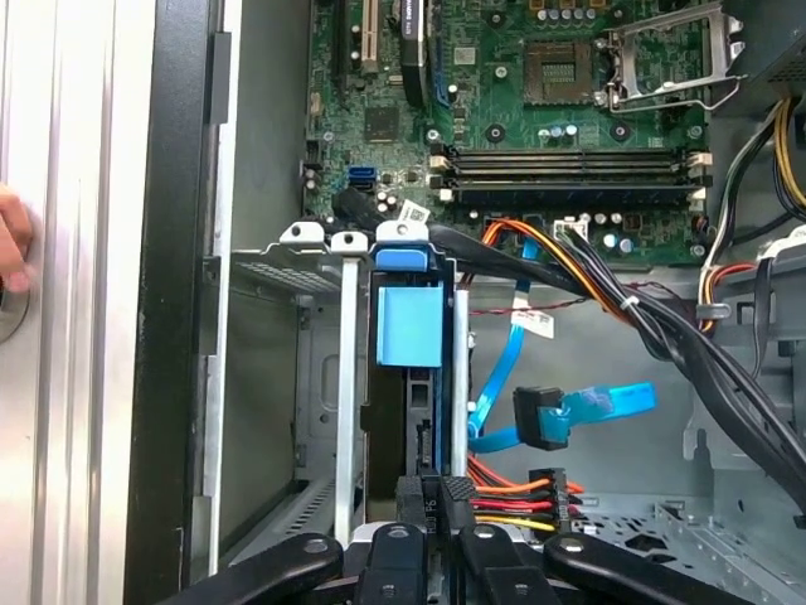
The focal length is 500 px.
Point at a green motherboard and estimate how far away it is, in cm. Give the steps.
Location: (524, 72)
Opposite edges: (309, 119), (707, 136)
Span in the image = √((707 − 309)² + (136 − 119)²) = 398 px
Actual span ≈ 24.4 cm
Depth = focal length × actual span ÷ span in the image = 500 × 24.4 ÷ 398 = 30.7 cm
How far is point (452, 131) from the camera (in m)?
0.311
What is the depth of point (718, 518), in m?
0.283
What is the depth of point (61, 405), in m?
0.346
